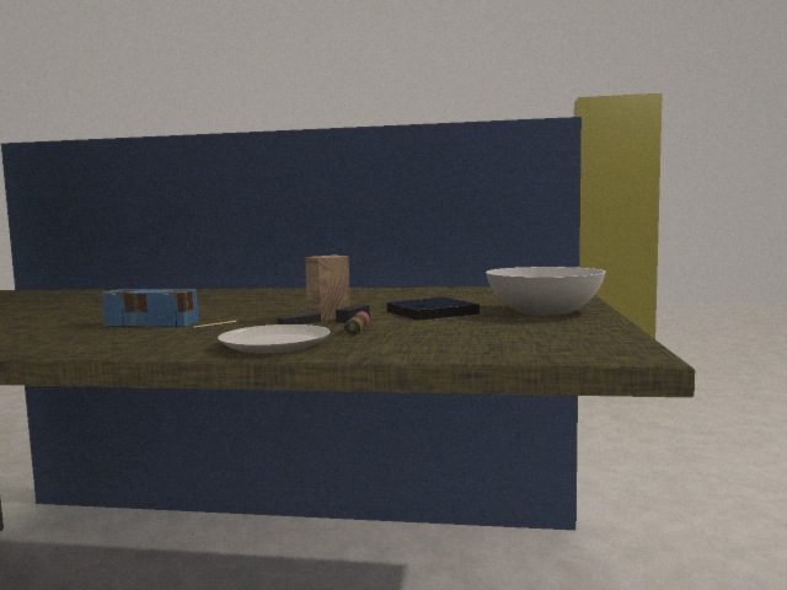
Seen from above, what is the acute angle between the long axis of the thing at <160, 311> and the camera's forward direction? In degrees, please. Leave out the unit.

78

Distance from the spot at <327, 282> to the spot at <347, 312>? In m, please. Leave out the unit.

0.06

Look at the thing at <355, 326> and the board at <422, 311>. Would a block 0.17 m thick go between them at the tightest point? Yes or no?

no

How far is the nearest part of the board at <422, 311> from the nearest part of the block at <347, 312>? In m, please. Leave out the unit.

0.05

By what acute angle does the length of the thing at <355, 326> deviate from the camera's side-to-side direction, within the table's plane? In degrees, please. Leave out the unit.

82

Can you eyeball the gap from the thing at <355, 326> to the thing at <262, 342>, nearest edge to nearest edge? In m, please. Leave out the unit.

0.03

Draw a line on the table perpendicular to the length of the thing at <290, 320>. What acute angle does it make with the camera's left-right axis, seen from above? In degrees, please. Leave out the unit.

51

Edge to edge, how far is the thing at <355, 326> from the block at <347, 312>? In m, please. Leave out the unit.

0.03

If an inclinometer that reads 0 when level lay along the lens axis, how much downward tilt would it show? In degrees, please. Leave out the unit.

7

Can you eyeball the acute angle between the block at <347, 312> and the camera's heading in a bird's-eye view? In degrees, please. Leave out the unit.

29

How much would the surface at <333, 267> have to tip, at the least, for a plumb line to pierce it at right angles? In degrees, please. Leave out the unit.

90

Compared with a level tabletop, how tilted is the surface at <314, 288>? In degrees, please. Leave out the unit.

90

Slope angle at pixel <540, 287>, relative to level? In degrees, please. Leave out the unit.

69

